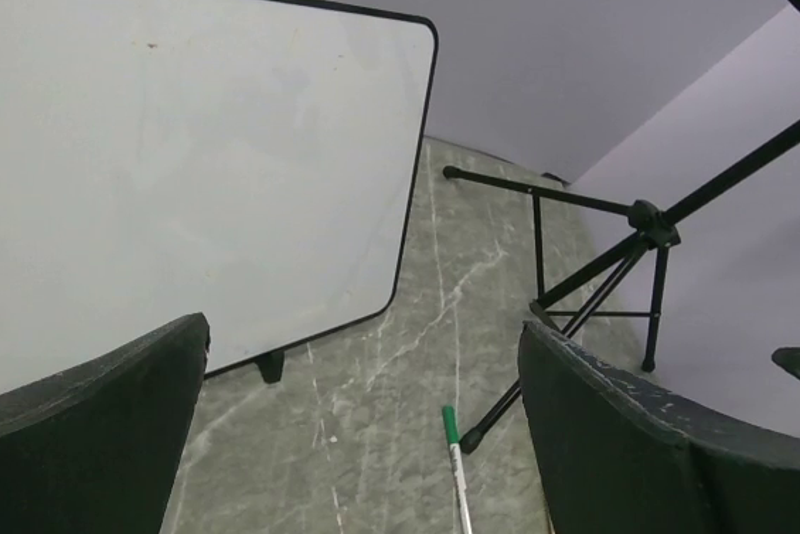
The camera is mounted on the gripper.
Operator: The whiteboard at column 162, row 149 is on the left or the right of the end effector?
Robot: Left
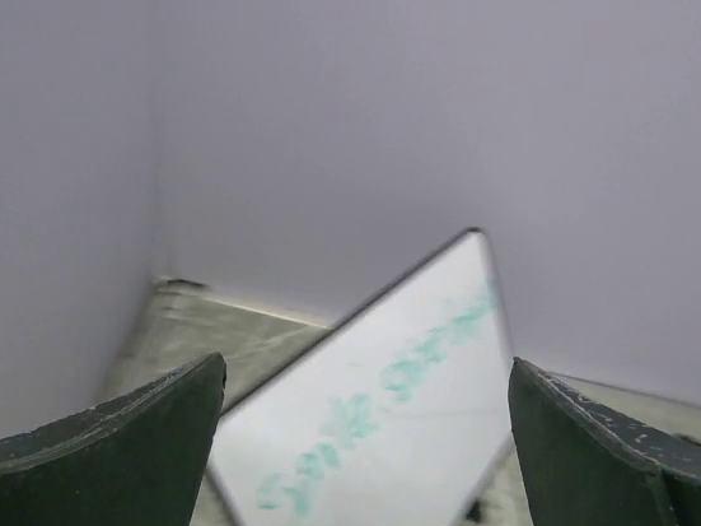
Operator: The board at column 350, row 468 is on the left or the right of the end effector?
Robot: Left
